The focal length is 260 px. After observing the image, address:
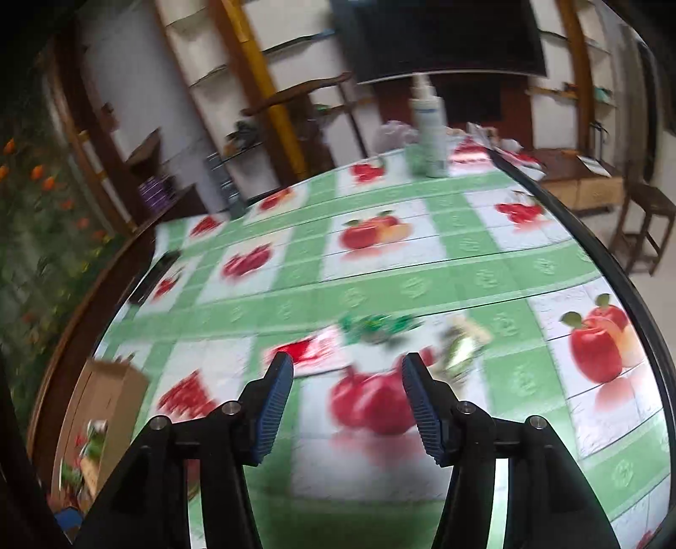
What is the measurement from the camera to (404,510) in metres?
0.108

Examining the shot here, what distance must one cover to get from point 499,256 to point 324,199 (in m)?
0.302

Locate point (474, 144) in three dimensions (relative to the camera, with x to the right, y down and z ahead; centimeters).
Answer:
(23.2, -26.2, 36.9)

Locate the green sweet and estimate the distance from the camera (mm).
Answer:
[378,325], 195 mm

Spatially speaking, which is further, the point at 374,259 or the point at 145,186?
the point at 145,186

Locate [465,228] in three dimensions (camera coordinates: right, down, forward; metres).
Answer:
(0.136, -0.070, 0.264)

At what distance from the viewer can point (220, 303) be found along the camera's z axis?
0.989ft

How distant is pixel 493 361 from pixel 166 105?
197.2 cm

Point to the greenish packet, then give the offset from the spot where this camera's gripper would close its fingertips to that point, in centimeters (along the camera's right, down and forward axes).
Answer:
(463,342), offset (7.6, -0.3, 2.6)

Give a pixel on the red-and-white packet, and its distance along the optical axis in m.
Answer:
(311, 349), 0.211 m

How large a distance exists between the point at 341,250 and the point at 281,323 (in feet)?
0.364

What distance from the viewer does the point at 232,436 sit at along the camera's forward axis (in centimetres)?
6.3

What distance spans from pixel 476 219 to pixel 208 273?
0.389 metres

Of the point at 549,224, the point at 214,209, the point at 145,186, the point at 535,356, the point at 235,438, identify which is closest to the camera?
the point at 235,438

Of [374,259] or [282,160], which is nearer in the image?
[374,259]

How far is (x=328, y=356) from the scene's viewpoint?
0.203m

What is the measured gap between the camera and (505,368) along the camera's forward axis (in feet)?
0.490

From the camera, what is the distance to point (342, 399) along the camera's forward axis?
174 millimetres

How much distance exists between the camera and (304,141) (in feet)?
2.993

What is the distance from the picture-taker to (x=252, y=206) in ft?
1.722
